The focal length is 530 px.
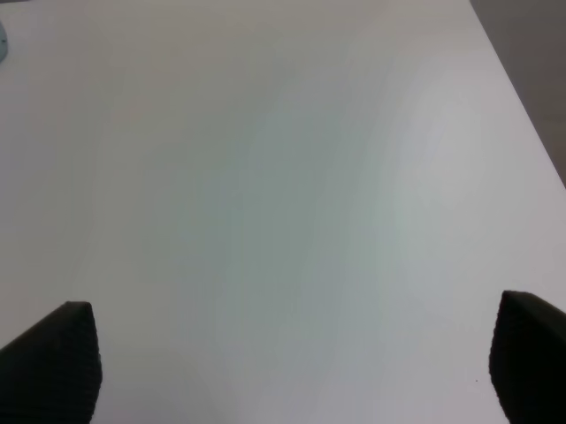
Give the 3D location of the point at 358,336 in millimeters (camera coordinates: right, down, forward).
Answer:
(54, 85, 375)

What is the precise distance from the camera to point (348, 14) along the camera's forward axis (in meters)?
0.586

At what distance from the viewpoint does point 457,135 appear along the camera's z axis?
1.596 ft

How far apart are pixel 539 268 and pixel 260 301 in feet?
0.700

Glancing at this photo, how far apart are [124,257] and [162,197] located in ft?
0.200

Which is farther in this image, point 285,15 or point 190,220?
point 285,15

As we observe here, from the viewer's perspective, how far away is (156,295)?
15.27 inches

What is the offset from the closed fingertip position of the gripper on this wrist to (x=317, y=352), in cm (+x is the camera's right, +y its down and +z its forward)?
(2.0, 6.4, 24.8)

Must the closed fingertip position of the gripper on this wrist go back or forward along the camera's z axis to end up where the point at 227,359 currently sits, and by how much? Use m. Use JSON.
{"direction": "forward", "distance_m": 0.243}

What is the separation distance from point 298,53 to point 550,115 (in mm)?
555

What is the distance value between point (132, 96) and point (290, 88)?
0.150m

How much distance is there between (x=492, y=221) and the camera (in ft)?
1.420

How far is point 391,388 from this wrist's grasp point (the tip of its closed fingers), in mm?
259

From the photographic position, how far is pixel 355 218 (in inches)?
17.00

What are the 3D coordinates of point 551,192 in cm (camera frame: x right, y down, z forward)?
(22.6, -1.9, 45.0)

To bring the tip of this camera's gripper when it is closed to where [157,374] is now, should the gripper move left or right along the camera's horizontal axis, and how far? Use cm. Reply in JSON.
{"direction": "left", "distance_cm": 8.6}

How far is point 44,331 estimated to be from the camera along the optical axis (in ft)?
0.325

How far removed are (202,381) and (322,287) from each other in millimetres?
108

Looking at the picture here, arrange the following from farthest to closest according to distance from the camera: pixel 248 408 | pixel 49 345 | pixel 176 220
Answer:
pixel 176 220 → pixel 248 408 → pixel 49 345

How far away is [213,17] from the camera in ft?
1.903

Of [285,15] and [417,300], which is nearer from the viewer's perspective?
[417,300]

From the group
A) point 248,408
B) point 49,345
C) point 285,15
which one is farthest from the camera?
point 285,15

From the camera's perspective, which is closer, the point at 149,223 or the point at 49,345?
the point at 49,345

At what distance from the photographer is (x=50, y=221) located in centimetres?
42.2

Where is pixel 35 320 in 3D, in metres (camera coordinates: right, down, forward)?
(-0.170, 0.073, 0.374)

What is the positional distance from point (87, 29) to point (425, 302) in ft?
1.439

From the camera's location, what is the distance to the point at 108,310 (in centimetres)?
38.0
